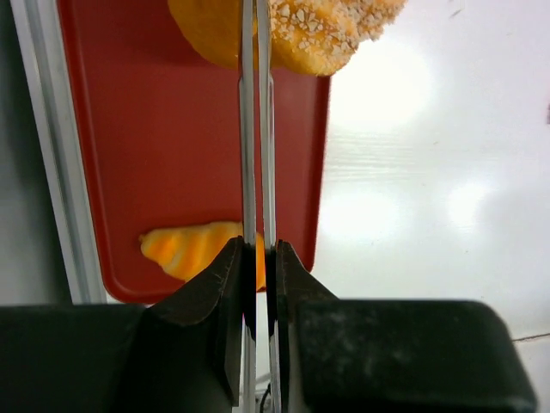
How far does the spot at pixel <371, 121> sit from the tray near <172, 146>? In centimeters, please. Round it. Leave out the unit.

20

